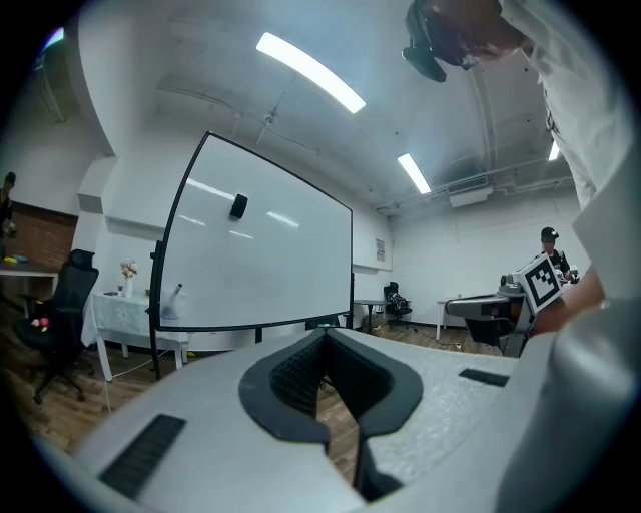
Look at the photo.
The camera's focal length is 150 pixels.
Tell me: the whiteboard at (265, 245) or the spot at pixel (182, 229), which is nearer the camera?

the spot at pixel (182, 229)

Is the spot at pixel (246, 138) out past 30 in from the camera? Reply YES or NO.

YES

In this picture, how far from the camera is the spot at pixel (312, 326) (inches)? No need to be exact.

83 in

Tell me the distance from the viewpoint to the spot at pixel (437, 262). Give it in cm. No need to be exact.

332 cm

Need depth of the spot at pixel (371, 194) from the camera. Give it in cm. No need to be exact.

349 cm

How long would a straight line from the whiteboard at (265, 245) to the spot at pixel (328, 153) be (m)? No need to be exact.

2.52 m

